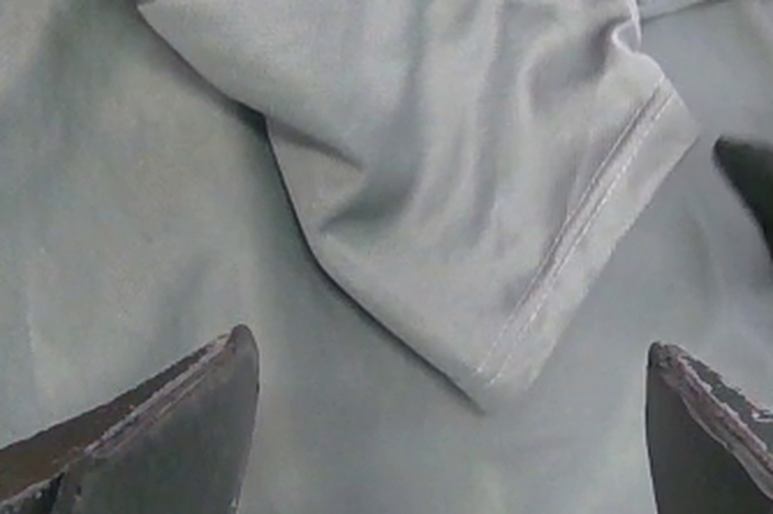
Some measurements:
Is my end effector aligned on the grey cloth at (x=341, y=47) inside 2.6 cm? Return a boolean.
False

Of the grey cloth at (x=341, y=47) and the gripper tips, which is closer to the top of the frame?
The grey cloth at (x=341, y=47).

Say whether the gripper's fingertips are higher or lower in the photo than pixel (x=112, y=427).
Higher.

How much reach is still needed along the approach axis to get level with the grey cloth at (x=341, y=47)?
About 12.5 cm.

